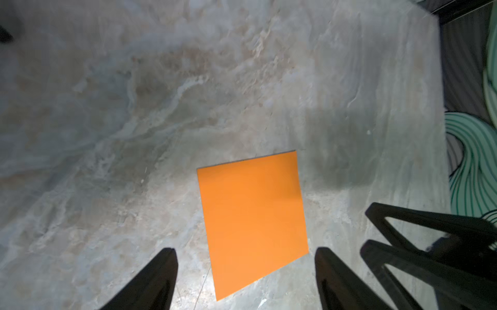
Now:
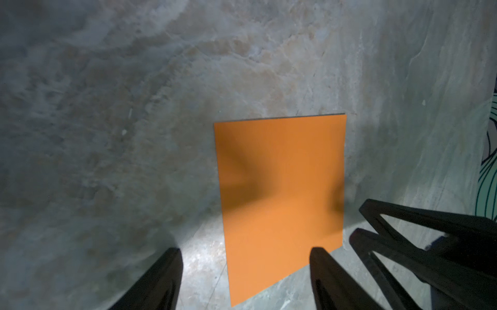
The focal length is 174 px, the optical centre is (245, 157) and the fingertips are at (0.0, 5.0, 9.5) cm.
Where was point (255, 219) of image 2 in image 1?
[231, 231]
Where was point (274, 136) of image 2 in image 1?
[240, 172]
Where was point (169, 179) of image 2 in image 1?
[169, 207]
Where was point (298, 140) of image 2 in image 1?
[259, 173]
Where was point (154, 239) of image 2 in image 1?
[160, 247]
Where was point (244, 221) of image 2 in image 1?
[222, 233]
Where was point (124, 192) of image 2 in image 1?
[142, 217]
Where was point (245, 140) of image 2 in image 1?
[219, 177]
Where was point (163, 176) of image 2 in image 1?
[165, 206]
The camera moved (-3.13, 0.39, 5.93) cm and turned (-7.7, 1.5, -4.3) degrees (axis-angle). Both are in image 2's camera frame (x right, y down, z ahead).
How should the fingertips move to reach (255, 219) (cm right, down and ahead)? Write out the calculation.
In image 1: (231, 231)
Lens distortion: small
Corrected for the turn = (231, 231) rotated by (7.7, -1.5, 4.3) degrees = (223, 204)
Disparity in x = 223 - 255 = -32 px
Pixels from centre = 223 - 245 = -22 px
Depth = (focal length × move right - pixels from centre × move ahead) / disparity = (174 × (-3.13) - (-22) × 5.93) / (-32) = (-544.62 - (-130.46)) / (-32) = -414.16 / (-32) = 12.9 cm
Right of the camera ≈ 0.8 cm
Down from the camera ≈ 4.3 cm
Offset = (right, down, depth) - fingertips = (0.8, 4.3, 12.9) - (0.0, 5.0, 9.5) = (0.8, -0.7, 3.4) cm
Is that point where the fingertips would close? no
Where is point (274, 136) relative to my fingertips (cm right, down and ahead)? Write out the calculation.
In image 1: (240, 172)
Lens distortion: small
Corrected for the turn = (240, 172) rotated by (7.7, -1.5, 4.3) degrees = (235, 148)
Disparity in x = 235 - 274 = -39 px
Pixels from centre = 235 - 245 = -10 px
Depth = (focal length × move right - pixels from centre × move ahead) / disparity = (174 × (-3.13) - (-10) × 5.93) / (-39) = (-544.62 - (-59.3)) / (-39) = -485.32 / (-39) = 12.4 cm
Right of the camera = (x - centre x) × depth / focal length = (274 - 245) × 12.4 / 174 = 2.1 cm
Down from the camera = (y - centre y) × depth / focal length = (136 - 157) × 12.4 / 174 = -1.5 cm
Offset = (right, down, depth) - fingertips = (2.1, -1.5, 12.4) - (0.0, 5.0, 9.5) = (2.1, -6.5, 2.9) cm
Is that point where the fingertips would close? no
